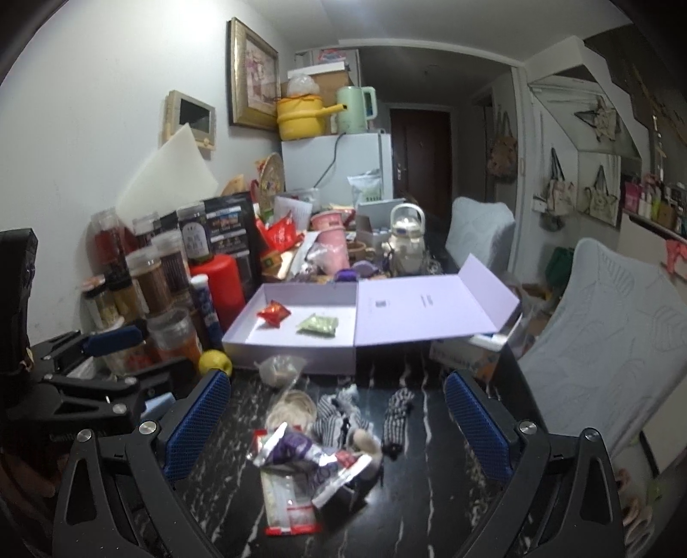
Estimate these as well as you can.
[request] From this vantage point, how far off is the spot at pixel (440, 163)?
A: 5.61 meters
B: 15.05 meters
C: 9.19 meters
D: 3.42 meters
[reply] D
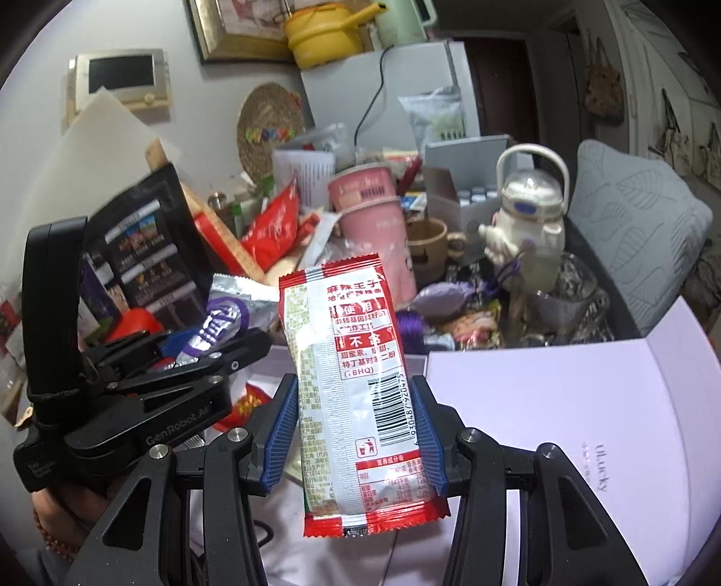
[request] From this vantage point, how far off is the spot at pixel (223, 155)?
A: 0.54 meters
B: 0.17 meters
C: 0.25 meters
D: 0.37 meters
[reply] A
